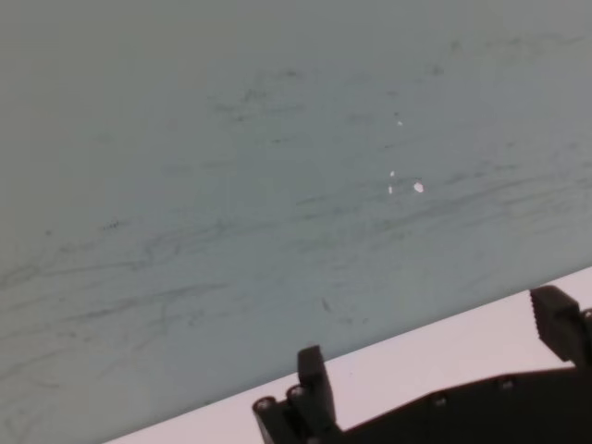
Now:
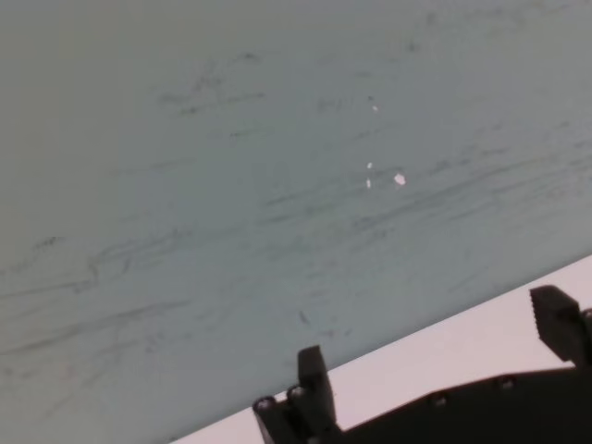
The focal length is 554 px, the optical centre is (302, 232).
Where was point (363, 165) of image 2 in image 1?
[387, 173]
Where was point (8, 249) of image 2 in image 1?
[79, 230]
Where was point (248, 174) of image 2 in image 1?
[284, 176]
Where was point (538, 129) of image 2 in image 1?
[548, 148]
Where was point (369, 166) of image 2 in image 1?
[392, 174]
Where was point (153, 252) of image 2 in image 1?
[199, 239]
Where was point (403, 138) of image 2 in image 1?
[424, 151]
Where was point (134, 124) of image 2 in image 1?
[190, 129]
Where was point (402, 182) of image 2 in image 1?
[421, 190]
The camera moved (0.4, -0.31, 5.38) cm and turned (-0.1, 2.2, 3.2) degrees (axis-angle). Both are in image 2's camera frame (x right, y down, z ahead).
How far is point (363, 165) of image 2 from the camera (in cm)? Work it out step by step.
Same point in image 1: (387, 173)
Lens distortion: small
With the camera's turn undone = (387, 173) rotated by (0.1, -2.2, -3.2) degrees = (362, 168)
Shift in y = 168 - 165 = 3 px, too small to triangulate
Depth by eye ≈ 41.9 cm
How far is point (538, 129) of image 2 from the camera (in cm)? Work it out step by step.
Same point in image 1: (548, 148)
Lens distortion: small
With the camera's turn undone = (548, 148) rotated by (0.1, -2.2, -3.2) degrees = (518, 136)
Shift in x = 518 - 538 = -20 px
Pixels from centre = 518 - 302 = 216 px
Depth = (focal length * move right - pixels from centre * move ahead) / shift = (554 * 0.4 - 216 * 5.38) / (-20) = (221.6 - 1162.08) / (-20) = -940.48 / (-20) = 47.0 cm
